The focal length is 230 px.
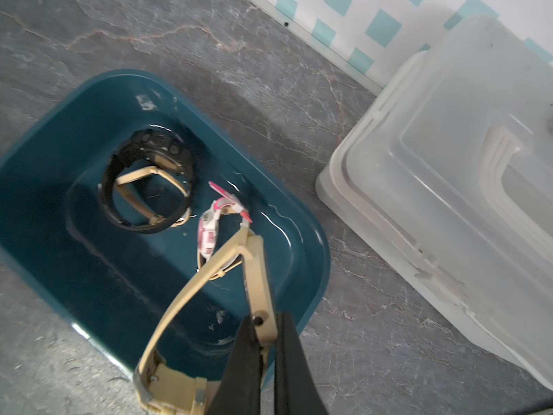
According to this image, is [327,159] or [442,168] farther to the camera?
[327,159]

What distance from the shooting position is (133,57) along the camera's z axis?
25.1cm

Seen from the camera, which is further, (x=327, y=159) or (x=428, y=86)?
(x=327, y=159)

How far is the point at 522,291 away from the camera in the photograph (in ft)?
0.525

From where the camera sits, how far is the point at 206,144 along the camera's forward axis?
0.221 metres

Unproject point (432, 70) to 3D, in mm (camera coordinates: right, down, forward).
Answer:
(108, -89, 165)

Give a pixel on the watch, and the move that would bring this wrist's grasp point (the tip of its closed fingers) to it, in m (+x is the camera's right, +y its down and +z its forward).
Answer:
[256, 280], offset (-0.002, -0.027, -0.022)

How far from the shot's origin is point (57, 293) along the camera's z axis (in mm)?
152

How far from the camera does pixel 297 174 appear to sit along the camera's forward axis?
0.265m

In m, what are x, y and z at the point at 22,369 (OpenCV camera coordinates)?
(-0.222, 0.133, 0.195)

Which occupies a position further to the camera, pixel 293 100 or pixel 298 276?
pixel 293 100

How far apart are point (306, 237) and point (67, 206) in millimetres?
228

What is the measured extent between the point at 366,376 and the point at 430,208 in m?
0.186

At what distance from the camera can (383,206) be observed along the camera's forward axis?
0.601 feet

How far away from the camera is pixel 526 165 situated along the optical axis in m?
0.158

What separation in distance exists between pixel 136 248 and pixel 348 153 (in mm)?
214

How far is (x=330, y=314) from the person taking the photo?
251 millimetres

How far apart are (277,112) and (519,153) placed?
20.7 centimetres
